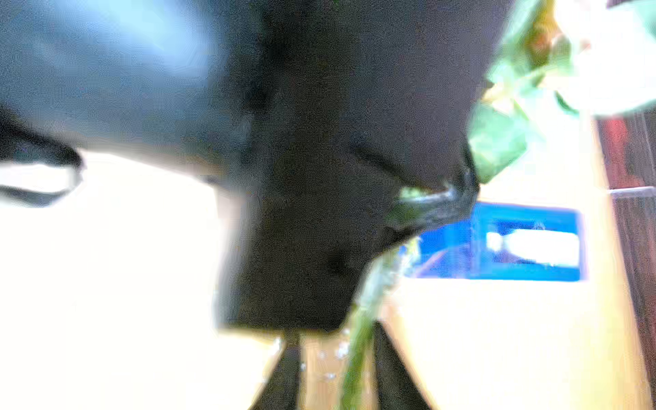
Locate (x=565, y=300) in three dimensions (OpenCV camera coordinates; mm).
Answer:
(299, 116, 292)

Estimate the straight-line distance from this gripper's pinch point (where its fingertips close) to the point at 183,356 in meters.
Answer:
0.096

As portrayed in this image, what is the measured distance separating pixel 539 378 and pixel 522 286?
9.8 cm

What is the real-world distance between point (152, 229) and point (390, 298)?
0.169 m

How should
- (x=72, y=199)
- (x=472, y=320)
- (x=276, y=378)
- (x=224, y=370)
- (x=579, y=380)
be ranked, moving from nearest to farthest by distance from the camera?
(x=276, y=378), (x=72, y=199), (x=224, y=370), (x=472, y=320), (x=579, y=380)

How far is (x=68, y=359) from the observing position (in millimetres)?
111

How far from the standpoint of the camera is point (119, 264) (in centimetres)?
12.2

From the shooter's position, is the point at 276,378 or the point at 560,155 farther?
the point at 560,155

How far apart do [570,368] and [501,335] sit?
142 millimetres

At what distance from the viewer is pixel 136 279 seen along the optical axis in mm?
124

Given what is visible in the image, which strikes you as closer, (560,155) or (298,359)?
(298,359)

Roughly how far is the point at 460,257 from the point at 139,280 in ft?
0.650

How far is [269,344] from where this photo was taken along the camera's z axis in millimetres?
148

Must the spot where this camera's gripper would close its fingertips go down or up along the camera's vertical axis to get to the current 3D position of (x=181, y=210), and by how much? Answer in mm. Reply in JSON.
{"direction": "up", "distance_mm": 47}

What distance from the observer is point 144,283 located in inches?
4.93

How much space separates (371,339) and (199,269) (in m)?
0.105

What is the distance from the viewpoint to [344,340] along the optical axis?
0.168 metres

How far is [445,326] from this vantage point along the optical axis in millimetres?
208

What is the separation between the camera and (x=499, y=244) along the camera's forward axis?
161 millimetres

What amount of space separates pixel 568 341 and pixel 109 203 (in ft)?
1.561

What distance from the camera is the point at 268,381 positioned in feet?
0.217

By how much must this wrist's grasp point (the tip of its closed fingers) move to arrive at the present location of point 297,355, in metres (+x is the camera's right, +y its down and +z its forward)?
(-0.013, 0.000, -0.013)

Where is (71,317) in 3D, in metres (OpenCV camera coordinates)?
(-0.128, 0.053, 0.113)

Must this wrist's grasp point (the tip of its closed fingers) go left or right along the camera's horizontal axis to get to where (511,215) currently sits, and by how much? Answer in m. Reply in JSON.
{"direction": "right", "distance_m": 0.130}

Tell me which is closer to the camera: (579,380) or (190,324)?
(190,324)

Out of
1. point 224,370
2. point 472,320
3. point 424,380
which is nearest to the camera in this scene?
point 224,370

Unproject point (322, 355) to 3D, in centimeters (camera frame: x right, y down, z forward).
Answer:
(-0.6, 10.0, 16.1)
